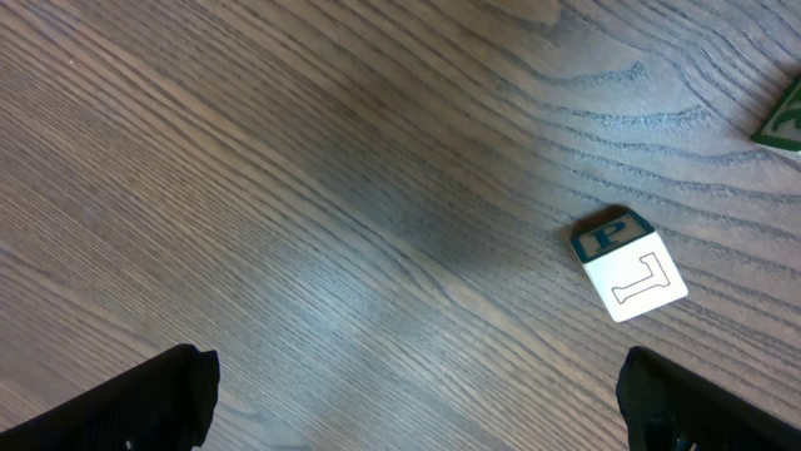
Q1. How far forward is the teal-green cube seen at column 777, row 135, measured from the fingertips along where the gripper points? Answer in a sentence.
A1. Projected onto the approach axis, the distance from the fingertips to the teal-green cube seen at column 777, row 135 comes to 0.076 meters.

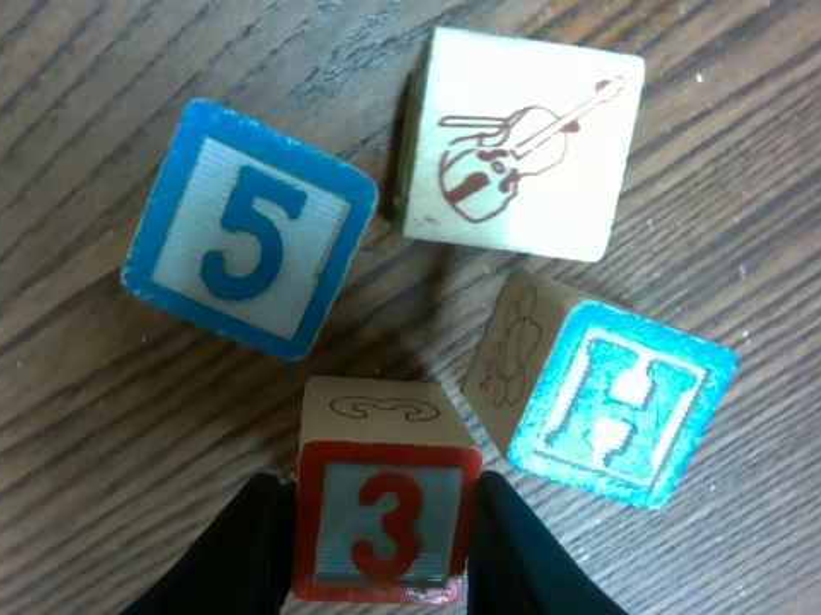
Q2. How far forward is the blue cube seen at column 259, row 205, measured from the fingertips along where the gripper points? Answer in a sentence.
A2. Projected onto the approach axis, the distance from the fingertips to the blue cube seen at column 259, row 205 comes to 0.007 meters.

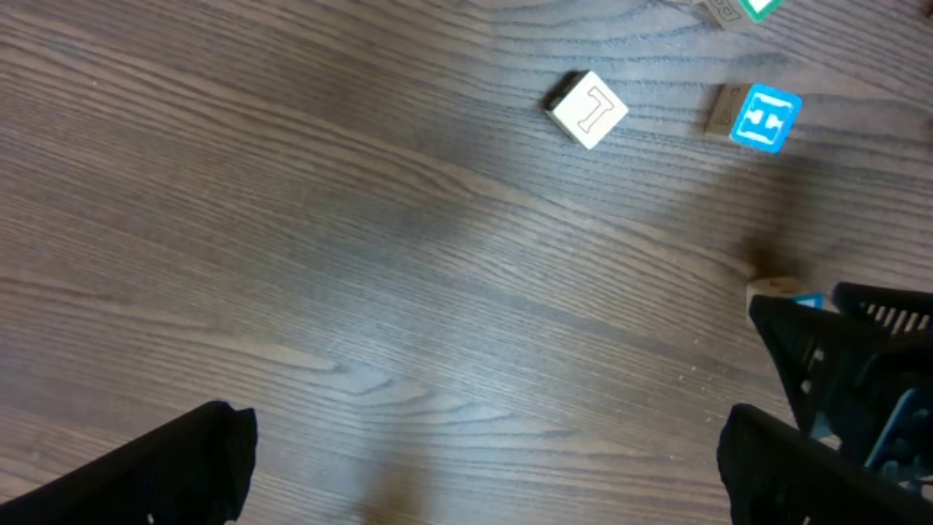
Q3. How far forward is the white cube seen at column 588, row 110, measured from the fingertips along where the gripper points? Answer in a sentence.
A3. Projected onto the approach axis, the distance from the fingertips to the white cube seen at column 588, row 110 comes to 0.193 meters.

